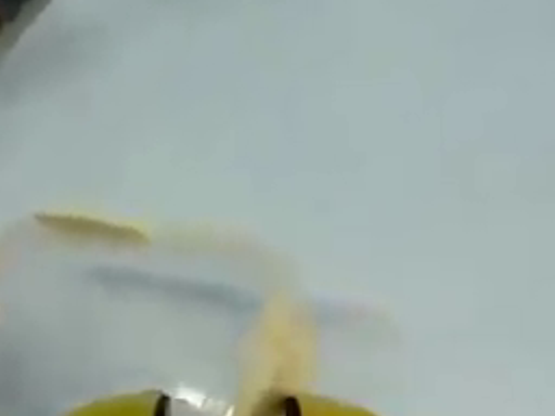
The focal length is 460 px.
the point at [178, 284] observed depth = 0.245 m
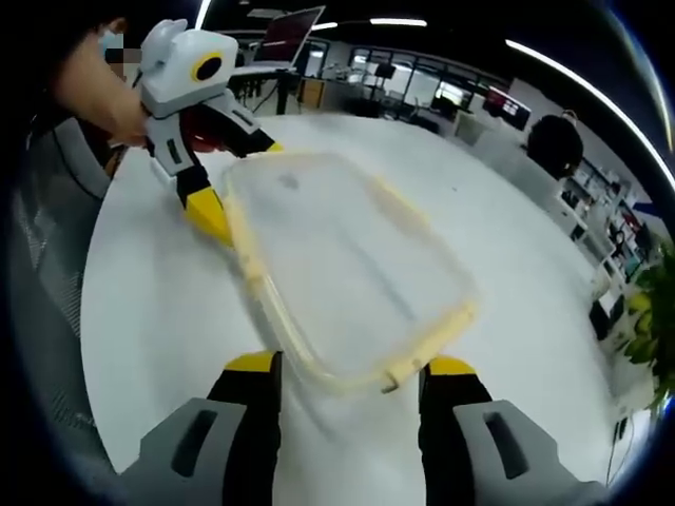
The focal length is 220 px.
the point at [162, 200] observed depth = 0.199 m
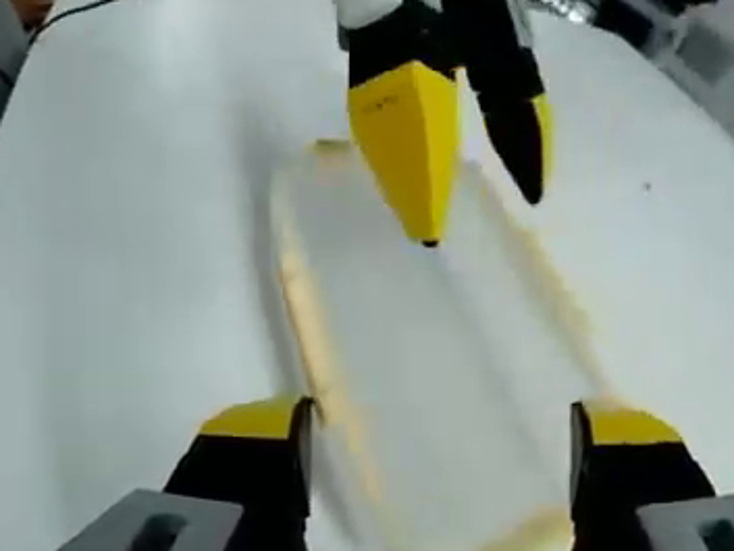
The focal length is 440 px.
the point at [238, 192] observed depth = 0.259 m
